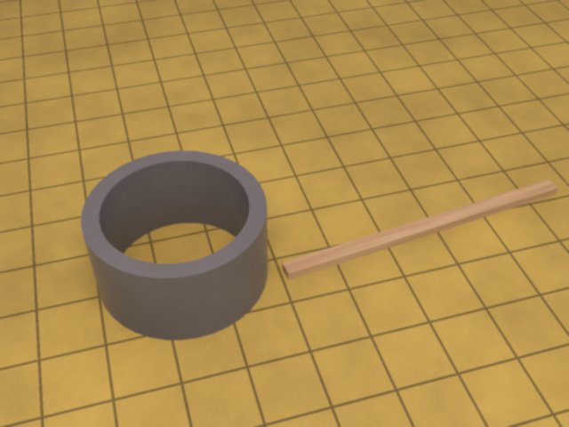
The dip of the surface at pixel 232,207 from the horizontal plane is 90°.
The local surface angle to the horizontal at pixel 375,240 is 2°.
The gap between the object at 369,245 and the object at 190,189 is 0.008 m.
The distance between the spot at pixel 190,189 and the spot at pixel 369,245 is 0.106 m.
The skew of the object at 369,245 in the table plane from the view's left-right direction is 23°.
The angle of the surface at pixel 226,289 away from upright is 0°.
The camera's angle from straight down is 46°.
